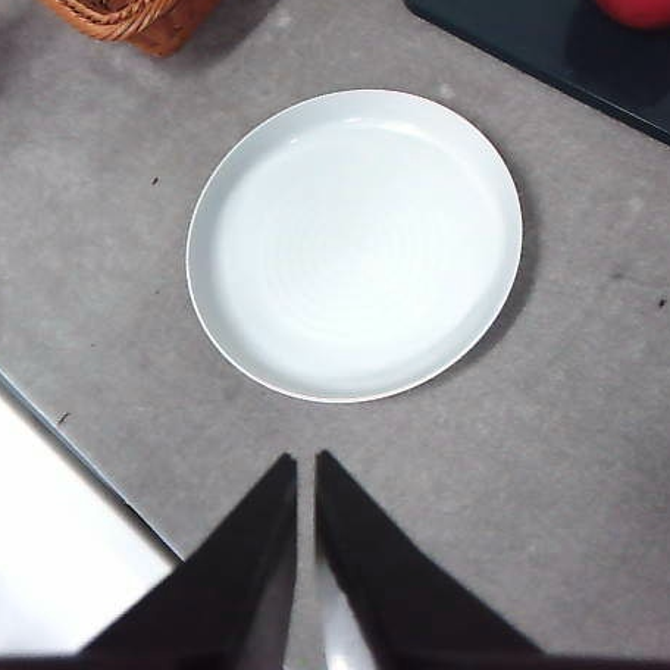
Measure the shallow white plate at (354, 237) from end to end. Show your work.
Actual size: about 18.4 cm
Opposite edges: (187, 246), (519, 246)
Size in pixels = 519 - 187 = 332 px
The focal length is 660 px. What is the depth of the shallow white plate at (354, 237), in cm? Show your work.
Depth = focal length * actual size / size in pixels = 660 * 18.4 / 332 = 36.6 cm
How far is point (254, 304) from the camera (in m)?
0.378
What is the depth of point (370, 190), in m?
0.383
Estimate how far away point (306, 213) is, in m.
0.388
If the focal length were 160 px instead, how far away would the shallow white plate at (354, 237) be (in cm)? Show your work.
Depth = focal length * actual size / size in pixels = 160 * 18.4 / 332 = 8.9 cm
